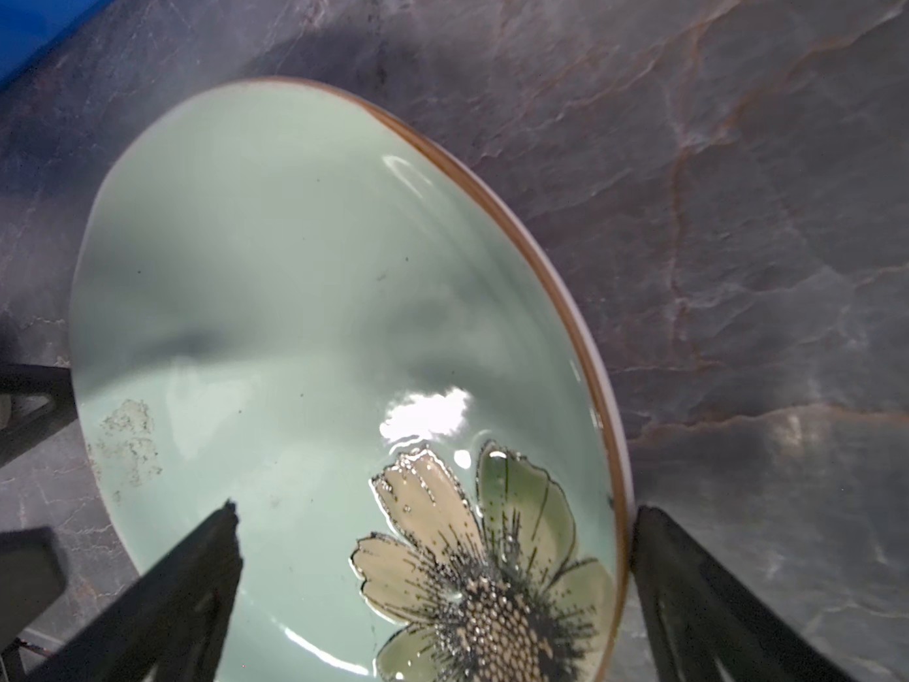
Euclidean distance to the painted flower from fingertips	3.8 centimetres.
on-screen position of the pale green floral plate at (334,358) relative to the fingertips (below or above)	Above.
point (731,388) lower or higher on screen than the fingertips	Higher.
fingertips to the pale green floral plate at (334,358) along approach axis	5.1 centimetres.
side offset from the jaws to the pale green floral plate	3.0 centimetres left.
